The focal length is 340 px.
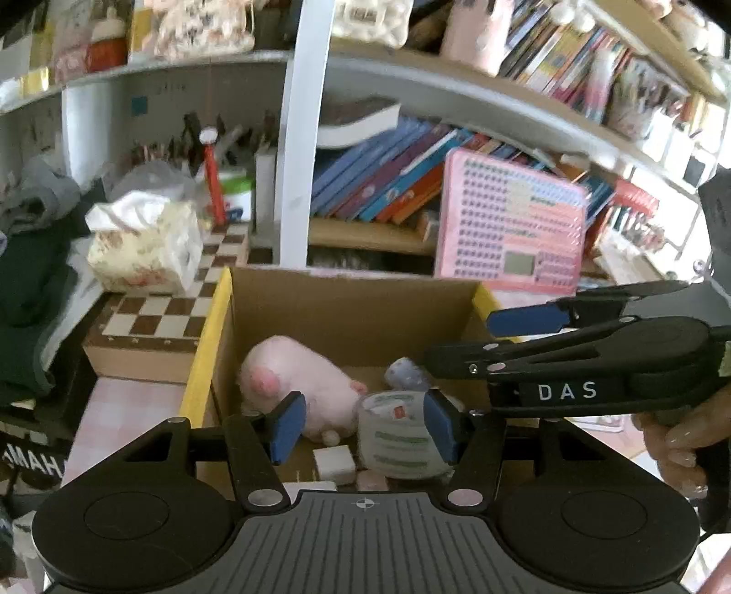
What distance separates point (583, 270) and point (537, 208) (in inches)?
8.26

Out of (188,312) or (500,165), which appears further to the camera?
(500,165)

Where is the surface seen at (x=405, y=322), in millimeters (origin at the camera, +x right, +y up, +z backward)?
(37, -7, -326)

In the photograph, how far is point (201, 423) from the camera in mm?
172

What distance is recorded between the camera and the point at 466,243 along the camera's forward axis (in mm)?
513

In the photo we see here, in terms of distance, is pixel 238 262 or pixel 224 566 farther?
pixel 238 262

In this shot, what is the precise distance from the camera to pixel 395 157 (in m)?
0.506

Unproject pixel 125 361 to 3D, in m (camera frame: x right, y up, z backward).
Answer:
(-0.236, -0.045, -0.272)

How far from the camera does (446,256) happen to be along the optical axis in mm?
512

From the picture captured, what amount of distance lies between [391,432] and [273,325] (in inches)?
5.81

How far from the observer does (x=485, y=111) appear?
608mm

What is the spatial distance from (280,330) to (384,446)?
0.147m

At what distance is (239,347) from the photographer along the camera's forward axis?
311 mm

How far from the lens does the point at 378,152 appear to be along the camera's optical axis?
19.59 inches

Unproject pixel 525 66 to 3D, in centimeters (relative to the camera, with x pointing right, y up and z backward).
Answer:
(26.6, 41.6, -41.3)

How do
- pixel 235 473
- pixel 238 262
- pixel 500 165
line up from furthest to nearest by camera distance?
1. pixel 500 165
2. pixel 238 262
3. pixel 235 473

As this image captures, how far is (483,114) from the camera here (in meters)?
0.611

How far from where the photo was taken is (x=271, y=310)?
29.6 cm

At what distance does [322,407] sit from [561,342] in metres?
0.184

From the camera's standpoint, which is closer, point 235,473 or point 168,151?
point 235,473

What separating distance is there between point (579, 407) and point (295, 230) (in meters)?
0.441

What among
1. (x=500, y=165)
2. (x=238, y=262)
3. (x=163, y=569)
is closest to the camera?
(x=163, y=569)

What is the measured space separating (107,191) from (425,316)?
0.602 meters
